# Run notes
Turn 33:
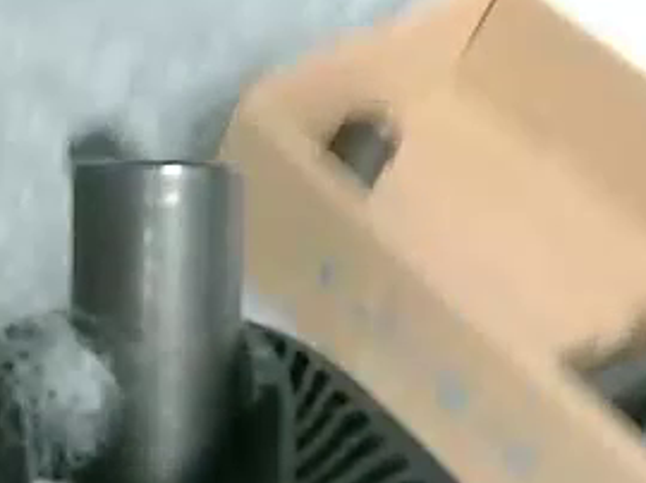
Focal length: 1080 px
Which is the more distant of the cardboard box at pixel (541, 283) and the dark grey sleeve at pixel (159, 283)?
the cardboard box
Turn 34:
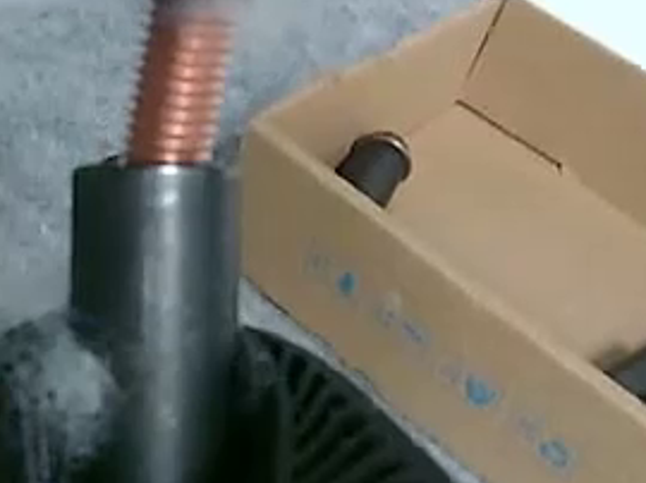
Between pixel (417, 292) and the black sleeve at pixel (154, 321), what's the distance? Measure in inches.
6.7in
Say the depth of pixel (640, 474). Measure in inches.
10.7in
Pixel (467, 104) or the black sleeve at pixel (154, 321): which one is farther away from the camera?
pixel (467, 104)
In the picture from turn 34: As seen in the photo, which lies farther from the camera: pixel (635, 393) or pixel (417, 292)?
pixel (635, 393)
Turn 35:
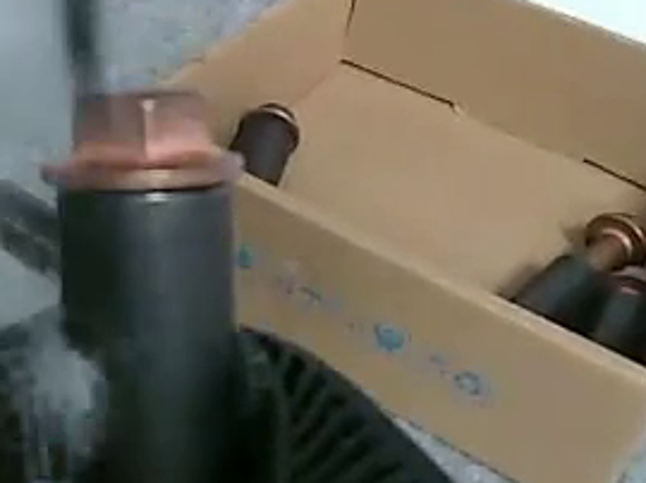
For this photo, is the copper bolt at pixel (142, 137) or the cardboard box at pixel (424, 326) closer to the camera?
the copper bolt
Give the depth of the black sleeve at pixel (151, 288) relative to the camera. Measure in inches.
4.3in
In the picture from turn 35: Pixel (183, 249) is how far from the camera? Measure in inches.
4.4in
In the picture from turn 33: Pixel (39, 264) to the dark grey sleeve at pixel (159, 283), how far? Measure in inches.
7.7in
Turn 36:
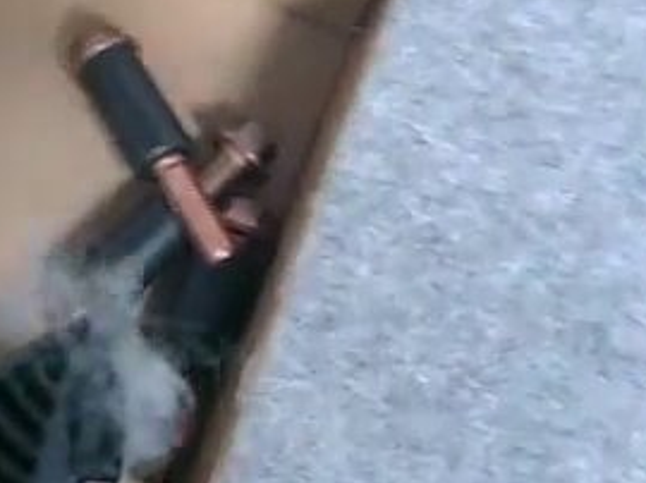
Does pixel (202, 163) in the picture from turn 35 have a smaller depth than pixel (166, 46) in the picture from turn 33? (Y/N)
Y
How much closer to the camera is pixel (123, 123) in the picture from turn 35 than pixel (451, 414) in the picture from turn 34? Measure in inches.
7.0in
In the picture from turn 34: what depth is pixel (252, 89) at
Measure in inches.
16.3in
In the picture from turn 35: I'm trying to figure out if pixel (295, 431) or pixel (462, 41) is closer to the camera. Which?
pixel (295, 431)
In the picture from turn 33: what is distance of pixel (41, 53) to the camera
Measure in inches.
14.0in
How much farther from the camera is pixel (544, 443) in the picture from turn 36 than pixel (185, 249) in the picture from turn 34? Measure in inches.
7.6in
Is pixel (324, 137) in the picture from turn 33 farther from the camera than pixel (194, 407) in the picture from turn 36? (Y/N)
Y
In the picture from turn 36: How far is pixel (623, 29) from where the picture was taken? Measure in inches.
13.5in
